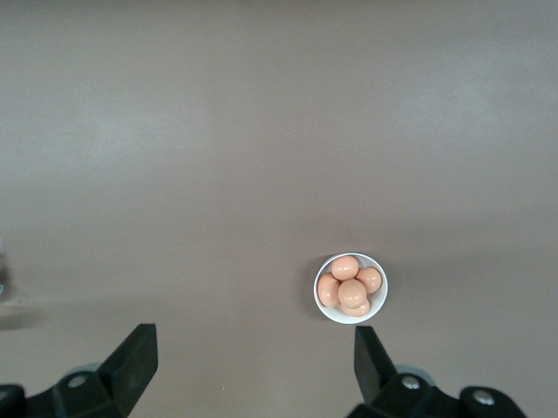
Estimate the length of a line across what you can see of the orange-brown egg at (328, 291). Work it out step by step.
Physical size ≈ 5.2 cm
Endpoints: (328, 273), (328, 306)
Size in the image = 306 - 273 = 33 px
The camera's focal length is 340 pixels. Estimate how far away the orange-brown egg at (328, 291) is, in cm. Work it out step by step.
Depth = focal length × physical size / size in the image = 340 × 5.2 / 33 = 53.6 cm
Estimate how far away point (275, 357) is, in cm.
60.2
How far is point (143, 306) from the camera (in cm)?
58.7
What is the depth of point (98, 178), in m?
0.556
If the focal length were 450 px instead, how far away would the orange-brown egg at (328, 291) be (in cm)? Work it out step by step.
Depth = focal length × physical size / size in the image = 450 × 5.2 / 33 = 70.9 cm
